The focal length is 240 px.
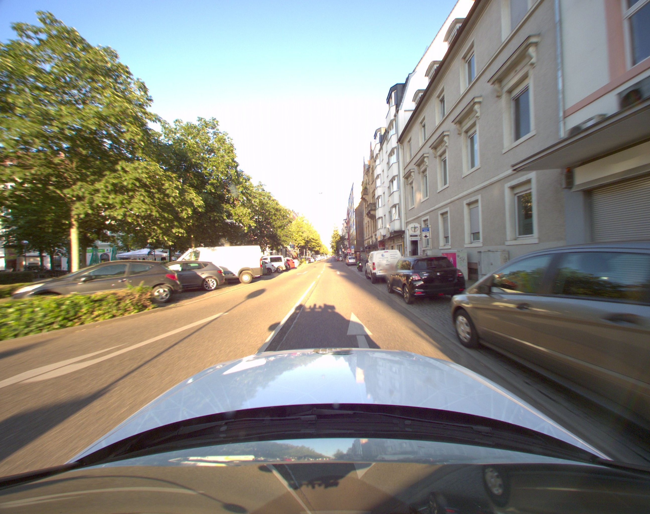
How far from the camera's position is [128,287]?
7733 mm

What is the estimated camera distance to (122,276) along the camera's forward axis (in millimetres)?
7704

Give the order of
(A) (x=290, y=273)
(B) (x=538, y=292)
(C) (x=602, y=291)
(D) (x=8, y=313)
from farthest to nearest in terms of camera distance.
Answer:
(A) (x=290, y=273)
(D) (x=8, y=313)
(B) (x=538, y=292)
(C) (x=602, y=291)

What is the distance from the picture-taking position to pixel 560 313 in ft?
7.49

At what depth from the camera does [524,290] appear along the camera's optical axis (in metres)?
2.95

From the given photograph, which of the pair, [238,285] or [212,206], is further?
[212,206]

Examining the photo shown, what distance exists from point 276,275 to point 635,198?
20438mm

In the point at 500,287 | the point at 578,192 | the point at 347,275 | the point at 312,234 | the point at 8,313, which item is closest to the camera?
the point at 500,287

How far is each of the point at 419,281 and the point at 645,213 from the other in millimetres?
4925

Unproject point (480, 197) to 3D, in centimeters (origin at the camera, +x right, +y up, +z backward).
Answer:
(678, 259, -1095)

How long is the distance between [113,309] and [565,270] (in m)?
8.69

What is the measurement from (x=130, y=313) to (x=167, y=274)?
2.19 m

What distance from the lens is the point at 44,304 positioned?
532 cm

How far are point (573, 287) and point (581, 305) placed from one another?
41 centimetres

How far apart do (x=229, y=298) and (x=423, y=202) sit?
1463 cm

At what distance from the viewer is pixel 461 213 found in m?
12.6

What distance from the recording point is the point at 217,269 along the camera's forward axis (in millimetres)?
11768

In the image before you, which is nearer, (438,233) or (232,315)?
(232,315)

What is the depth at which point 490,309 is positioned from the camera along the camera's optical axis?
3.35 metres

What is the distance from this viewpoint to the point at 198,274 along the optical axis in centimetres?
1123

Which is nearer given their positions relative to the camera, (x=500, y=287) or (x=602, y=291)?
(x=602, y=291)

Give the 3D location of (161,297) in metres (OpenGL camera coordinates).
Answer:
(-5.55, -1.37, -8.02)

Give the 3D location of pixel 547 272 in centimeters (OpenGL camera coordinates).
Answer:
(266, -21, -296)
